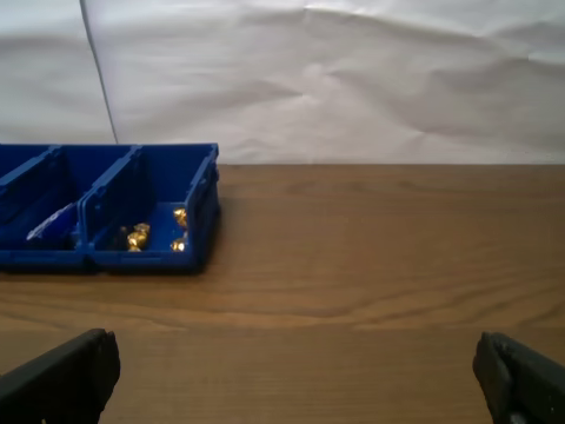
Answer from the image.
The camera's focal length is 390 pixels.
(1) How far are the point at (53, 41) and the white sheet at (373, 81) from each other in cm? Leave out the unit.
Solution: 43.1
(2) For my depth test, please say which of the point at (91, 252) and the white sheet at (373, 81) is the farther object.
Solution: white sheet at (373, 81)
(3) Along the viewing direction, how far away is the point at (325, 148) in cm? Leave out the unit.
Solution: 58.5
(4) Does the point at (489, 78) appear deeper in the image than the point at (19, 214)? Answer yes or no.
Solution: yes
(5) distance from camera to the point at (175, 330) in cm? Leave out the unit.
Solution: 32.2
(6) Where along the depth axis is the point at (53, 41), counting from the camera in cm? Leave out the unit.
Solution: 52.2
